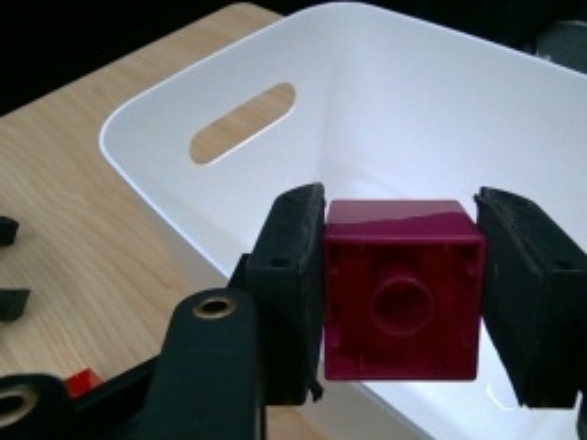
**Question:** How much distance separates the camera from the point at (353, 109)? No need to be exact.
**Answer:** 35 cm.

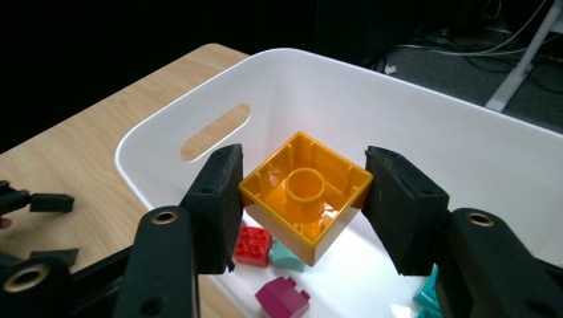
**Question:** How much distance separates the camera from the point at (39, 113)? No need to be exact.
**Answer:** 76 cm.

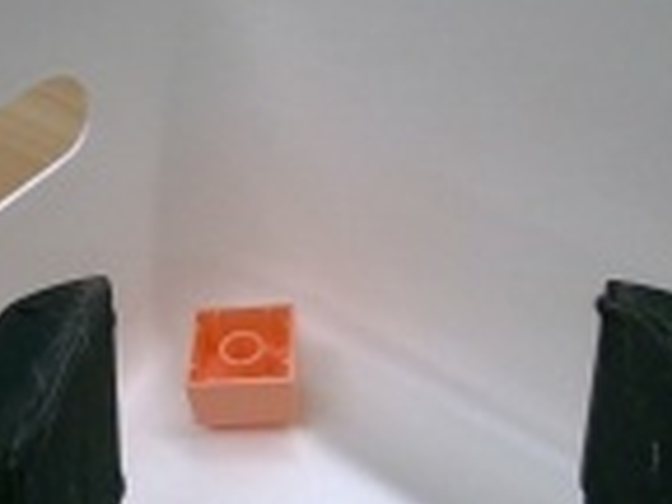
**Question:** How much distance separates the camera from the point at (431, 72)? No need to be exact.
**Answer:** 25 cm.

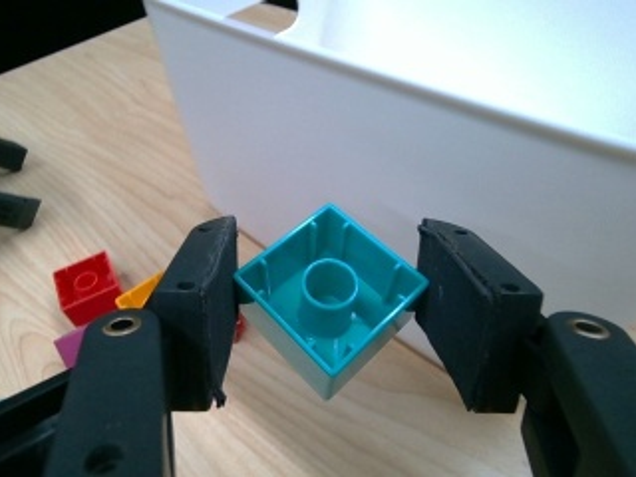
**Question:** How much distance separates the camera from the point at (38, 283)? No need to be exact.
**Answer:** 27 cm.

